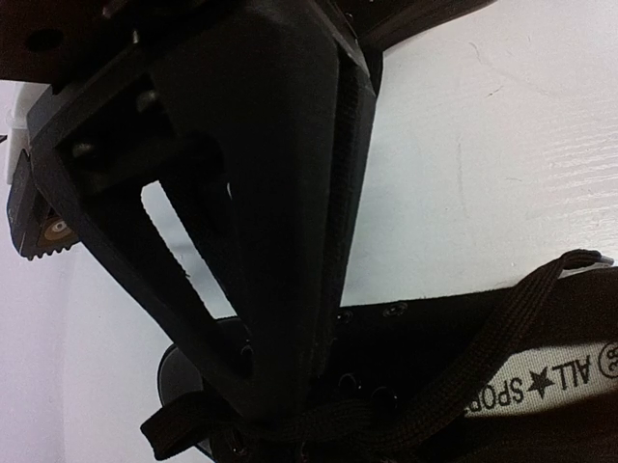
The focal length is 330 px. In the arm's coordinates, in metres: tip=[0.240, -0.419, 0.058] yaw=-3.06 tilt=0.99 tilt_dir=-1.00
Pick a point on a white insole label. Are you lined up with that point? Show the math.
White insole label: at (541, 386)
Going straight down, the gripper lands at: (373, 377)
Offset right in the image ~ 0.072 m
Offset up in the image ~ -0.007 m
Image right, in the arm's axes = (cos(yaw), sin(yaw)) = (cos(-3.06), sin(-3.06)) = (-0.997, -0.082)
Image up, in the arm's axes = (-sin(yaw), cos(yaw)) = (0.082, -0.997)
Move = offset right * image right + offset up * image up = 0.072 * (-0.997, -0.082) + (-0.007) * (0.082, -0.997) = (-0.072, 0.001) m
Target = tip + move = (0.240, -0.419) + (-0.072, 0.001) = (0.168, -0.418) m
Length of the move = sqrt((-0.072)**2 + 0.001**2) = 0.072 m
Lined up (within 0.02 m)? 0.072 >= 0.02, so no
